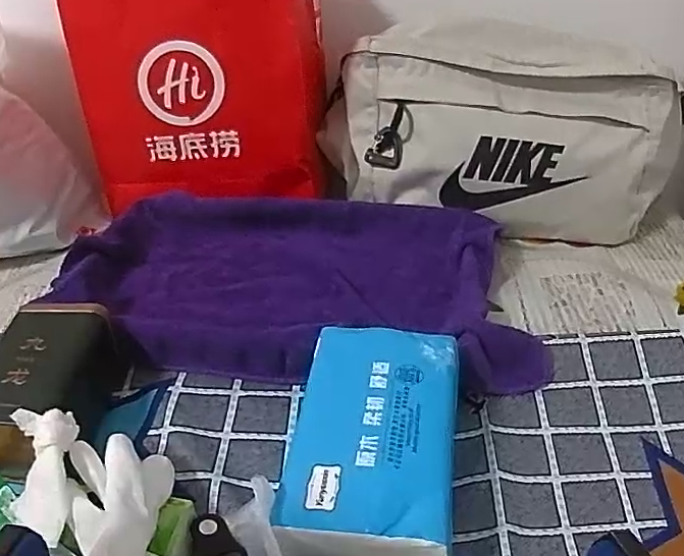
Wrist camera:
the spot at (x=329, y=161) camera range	63.7 centimeters
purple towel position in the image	(x=285, y=281)
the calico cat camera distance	not in this picture
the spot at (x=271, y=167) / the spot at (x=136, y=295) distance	17.7 centimeters
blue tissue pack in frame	Y
